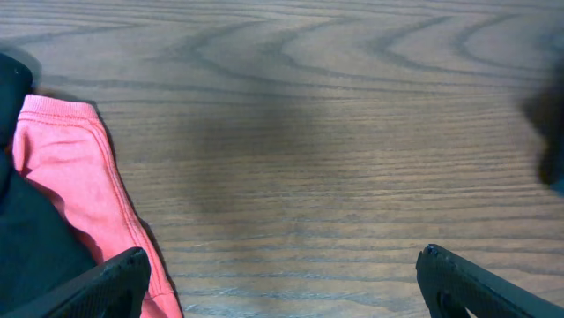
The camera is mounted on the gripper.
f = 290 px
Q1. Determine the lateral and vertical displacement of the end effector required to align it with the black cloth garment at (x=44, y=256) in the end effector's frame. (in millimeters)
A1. To line the gripper up with the black cloth garment at (x=44, y=256) in its own frame, it should move 171 mm to the left and 79 mm down.

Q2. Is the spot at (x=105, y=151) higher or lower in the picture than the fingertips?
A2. In the picture, the spot at (x=105, y=151) appears higher than the fingertips.

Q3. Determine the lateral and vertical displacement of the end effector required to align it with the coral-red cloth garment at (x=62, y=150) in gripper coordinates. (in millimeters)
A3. Move the gripper 183 mm to the left and 24 mm down.

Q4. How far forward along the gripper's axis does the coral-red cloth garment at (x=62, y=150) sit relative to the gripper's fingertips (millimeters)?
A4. About 141 mm along the axis.

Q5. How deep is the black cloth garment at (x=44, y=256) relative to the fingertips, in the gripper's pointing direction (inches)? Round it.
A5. That'd be 3 in.

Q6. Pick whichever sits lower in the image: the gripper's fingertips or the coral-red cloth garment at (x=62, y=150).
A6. In the image, the gripper's fingertips appear lower than the coral-red cloth garment at (x=62, y=150).

